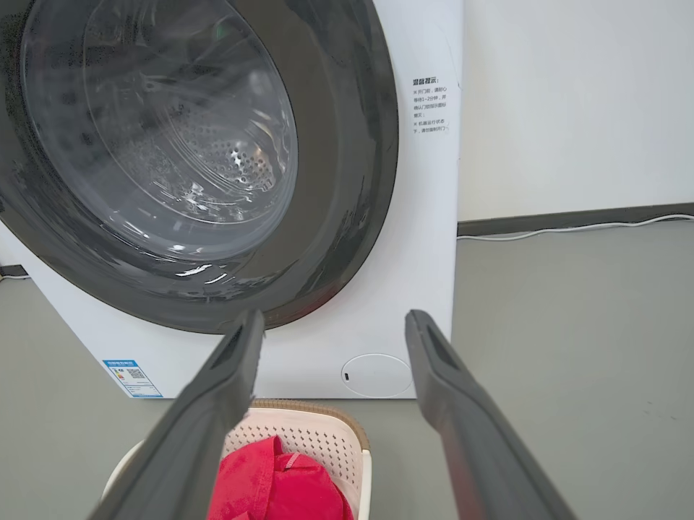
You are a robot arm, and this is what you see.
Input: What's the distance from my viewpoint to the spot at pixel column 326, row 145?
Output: 34.5 centimetres or so.
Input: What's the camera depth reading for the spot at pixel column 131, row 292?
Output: Looks like 48.1 centimetres.
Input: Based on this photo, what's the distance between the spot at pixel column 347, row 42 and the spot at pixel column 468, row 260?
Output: Around 81.5 centimetres.
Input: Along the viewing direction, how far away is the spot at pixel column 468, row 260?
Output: Estimated at 101.6 centimetres.
